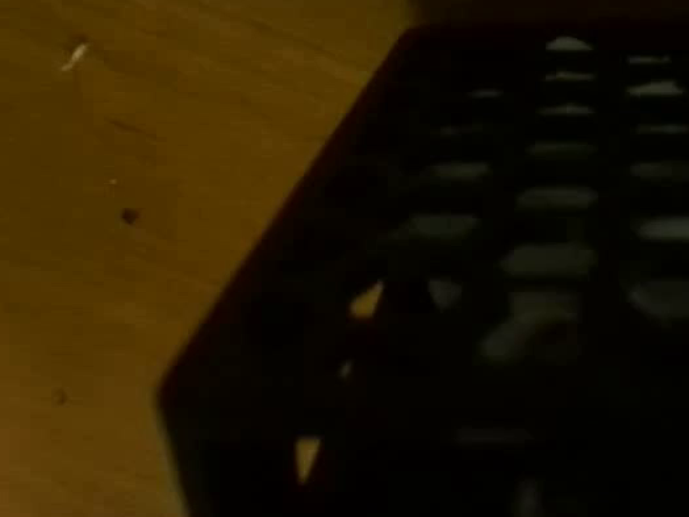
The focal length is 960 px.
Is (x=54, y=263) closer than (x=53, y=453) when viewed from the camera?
Yes

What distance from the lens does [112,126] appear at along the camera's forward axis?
248 millimetres

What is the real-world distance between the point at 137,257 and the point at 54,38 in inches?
2.31

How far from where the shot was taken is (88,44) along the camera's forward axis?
0.239 metres

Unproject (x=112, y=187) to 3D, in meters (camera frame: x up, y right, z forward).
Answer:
(0.018, -0.057, 0.257)

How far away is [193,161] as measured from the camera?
24.6 cm

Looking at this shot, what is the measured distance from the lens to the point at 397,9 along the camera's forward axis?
213mm

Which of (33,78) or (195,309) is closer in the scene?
(33,78)

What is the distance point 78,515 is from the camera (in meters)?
0.318

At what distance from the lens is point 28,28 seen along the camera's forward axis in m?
0.241

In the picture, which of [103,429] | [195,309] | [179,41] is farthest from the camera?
[103,429]

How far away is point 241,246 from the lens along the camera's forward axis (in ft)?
0.836

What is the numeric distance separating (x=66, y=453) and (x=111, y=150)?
10.3 cm

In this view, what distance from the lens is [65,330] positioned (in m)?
0.284

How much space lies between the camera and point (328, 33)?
0.723 ft

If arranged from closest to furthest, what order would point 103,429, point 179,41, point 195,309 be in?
1. point 179,41
2. point 195,309
3. point 103,429

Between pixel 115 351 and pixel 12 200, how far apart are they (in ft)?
0.160

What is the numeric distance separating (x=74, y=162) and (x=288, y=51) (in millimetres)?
66

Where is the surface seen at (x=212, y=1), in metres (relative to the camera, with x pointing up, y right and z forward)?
(0.058, -0.029, 0.224)

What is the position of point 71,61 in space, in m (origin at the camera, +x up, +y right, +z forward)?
(0.047, -0.063, 0.242)

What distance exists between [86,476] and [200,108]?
13.0 cm

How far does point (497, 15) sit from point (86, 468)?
0.187 meters

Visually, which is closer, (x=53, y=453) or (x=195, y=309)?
(x=195, y=309)
